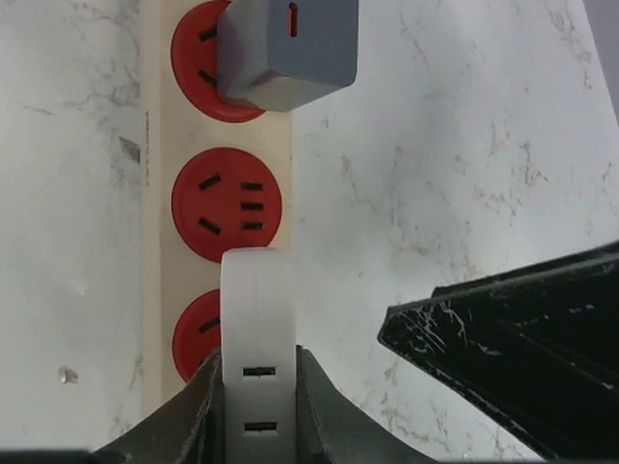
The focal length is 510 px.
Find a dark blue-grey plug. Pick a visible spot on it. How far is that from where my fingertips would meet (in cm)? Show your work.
Where the fingertips would meet: pixel (262, 362), depth ≈ 14.9 cm
Dark blue-grey plug: pixel (288, 35), depth ≈ 13.1 cm
Forward = object depth − fingertip depth = 13.1 − 14.9 = -1.8 cm
Right of the fingertips ≈ 0.7 cm
Down from the fingertips ≈ -8.6 cm
Distance = √(forward² + right² + down²) = √((-1.8)² + 0.7² + (-8.6)²) = 8.8 cm
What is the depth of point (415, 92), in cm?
23.9
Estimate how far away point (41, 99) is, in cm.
16.3
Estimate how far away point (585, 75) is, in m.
0.30
